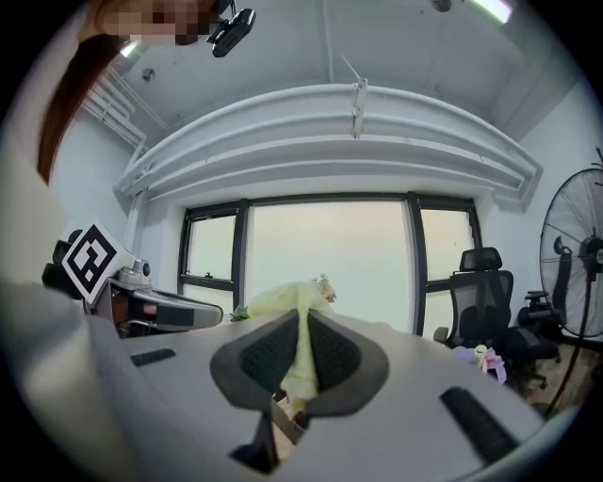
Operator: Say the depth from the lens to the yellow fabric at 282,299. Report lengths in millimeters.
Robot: About 125 millimeters.
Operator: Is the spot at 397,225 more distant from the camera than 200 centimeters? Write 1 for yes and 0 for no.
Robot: 0
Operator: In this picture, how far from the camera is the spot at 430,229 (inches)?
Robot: Around 44.5 inches.
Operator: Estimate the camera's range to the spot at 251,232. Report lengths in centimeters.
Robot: 142.4 centimeters.
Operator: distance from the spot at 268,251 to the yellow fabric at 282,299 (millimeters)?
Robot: Close to 1298 millimeters.
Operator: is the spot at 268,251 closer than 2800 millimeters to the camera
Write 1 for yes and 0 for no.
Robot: 1
